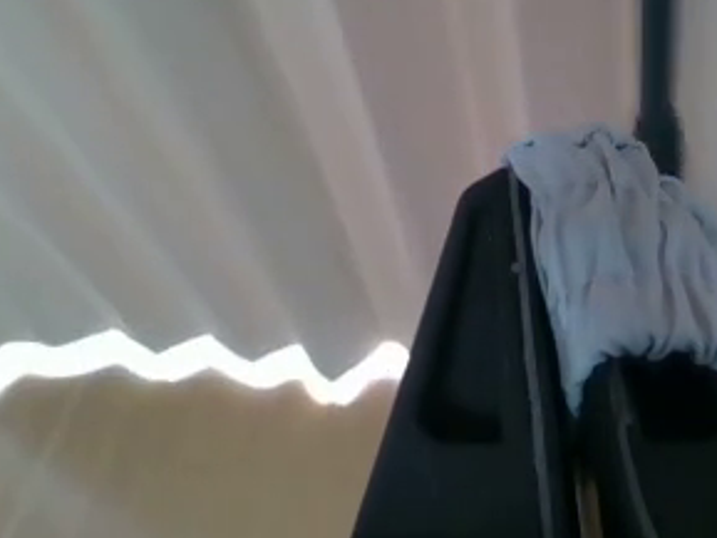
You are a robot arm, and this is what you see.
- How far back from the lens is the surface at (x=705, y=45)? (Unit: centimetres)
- 69.5 cm
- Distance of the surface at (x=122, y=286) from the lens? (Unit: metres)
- 1.268 m
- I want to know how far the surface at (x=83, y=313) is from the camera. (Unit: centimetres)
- 136.6 cm
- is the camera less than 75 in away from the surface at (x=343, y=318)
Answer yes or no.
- yes
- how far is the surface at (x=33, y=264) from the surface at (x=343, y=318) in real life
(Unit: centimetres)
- 47.4 cm
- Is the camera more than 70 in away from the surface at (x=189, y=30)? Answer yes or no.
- no
